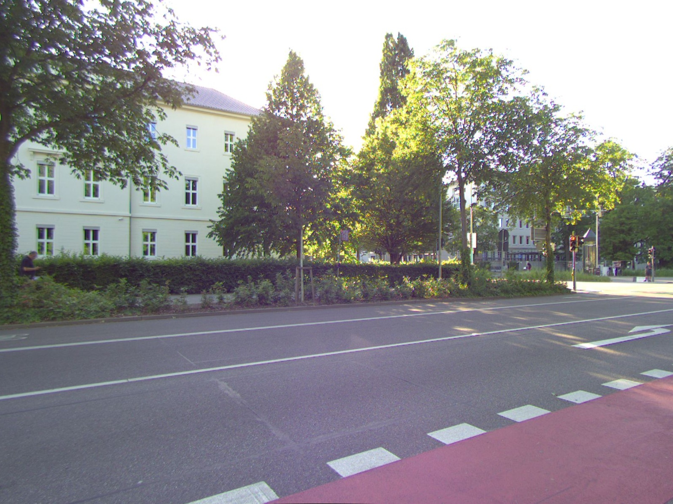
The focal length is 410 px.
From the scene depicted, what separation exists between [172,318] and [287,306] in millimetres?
3948

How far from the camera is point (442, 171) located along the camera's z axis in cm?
2106

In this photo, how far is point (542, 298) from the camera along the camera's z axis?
16312 millimetres

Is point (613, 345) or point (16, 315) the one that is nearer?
point (613, 345)

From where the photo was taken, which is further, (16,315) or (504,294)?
(504,294)

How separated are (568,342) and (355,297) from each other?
8667 millimetres

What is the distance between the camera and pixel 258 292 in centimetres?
1400

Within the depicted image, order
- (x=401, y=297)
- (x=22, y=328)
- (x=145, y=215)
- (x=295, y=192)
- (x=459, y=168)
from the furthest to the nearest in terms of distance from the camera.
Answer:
(x=145, y=215) → (x=459, y=168) → (x=401, y=297) → (x=295, y=192) → (x=22, y=328)

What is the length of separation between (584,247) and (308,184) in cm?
4361

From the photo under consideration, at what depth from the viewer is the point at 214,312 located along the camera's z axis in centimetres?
1203

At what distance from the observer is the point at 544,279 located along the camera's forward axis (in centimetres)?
2292

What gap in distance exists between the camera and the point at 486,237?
207ft

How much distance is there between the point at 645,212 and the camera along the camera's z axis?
57.4 m

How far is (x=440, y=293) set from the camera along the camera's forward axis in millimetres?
17717

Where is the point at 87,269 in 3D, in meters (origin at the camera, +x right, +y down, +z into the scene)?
(-9.63, 0.65, 15.77)

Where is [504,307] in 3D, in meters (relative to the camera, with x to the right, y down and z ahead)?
(5.27, 1.67, 13.11)

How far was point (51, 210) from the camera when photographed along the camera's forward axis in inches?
1072

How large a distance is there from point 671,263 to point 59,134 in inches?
2534

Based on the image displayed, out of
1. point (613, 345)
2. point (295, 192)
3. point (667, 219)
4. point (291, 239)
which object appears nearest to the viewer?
point (613, 345)

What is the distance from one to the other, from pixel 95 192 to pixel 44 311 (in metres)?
21.5

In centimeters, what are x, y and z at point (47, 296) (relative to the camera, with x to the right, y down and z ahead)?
(-756, 113, 1065)

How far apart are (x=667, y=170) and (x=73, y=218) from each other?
6902 centimetres
